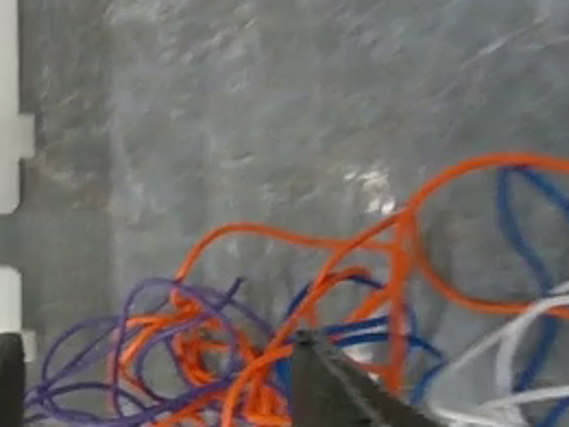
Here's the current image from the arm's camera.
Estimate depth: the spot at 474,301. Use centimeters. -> 21.5 centimeters
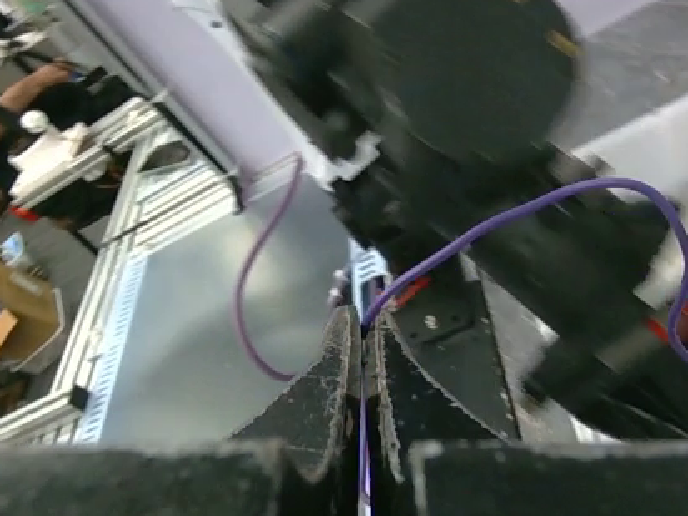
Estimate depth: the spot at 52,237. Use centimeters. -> 335.7 centimeters
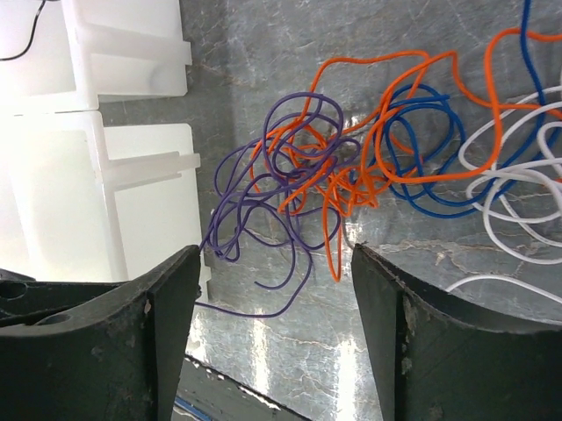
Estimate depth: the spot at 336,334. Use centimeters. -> 22.2 centimeters
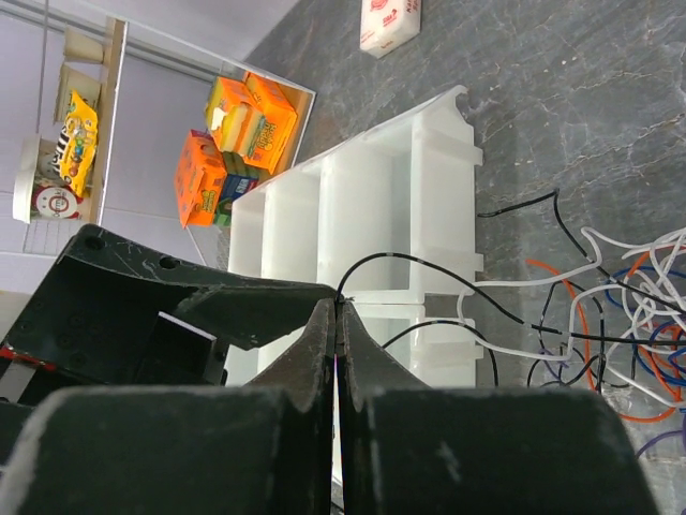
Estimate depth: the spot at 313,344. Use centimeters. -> 10.1 centimeters
